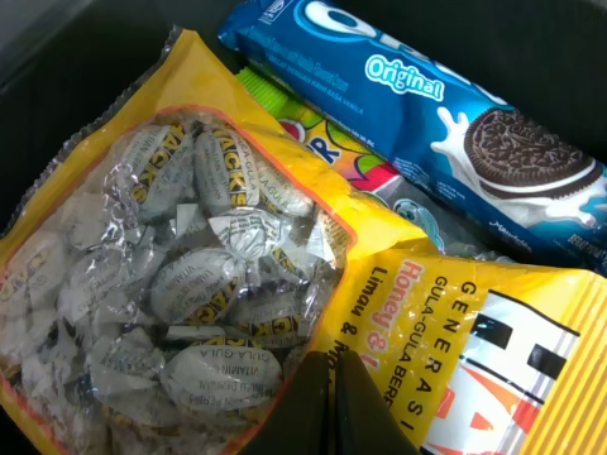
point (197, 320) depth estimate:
100 millimetres.
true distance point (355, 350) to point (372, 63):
109 millimetres.
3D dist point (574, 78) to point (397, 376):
122 millimetres.
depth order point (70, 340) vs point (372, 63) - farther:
Point (372, 63).
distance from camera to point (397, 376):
85 millimetres.
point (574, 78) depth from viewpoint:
135 millimetres.
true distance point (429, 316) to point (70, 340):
82 millimetres.
